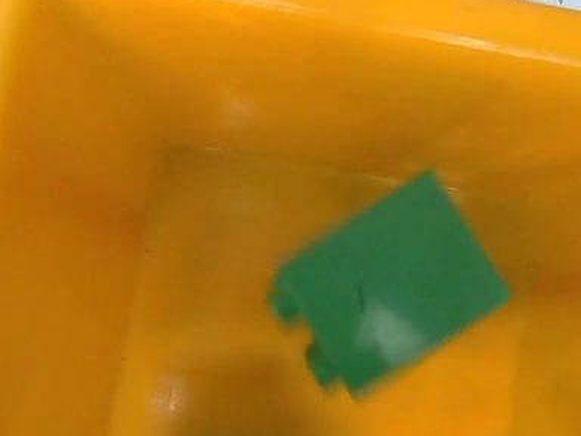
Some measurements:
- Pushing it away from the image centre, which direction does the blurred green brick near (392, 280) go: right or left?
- right
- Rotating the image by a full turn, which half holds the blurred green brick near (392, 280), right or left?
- right
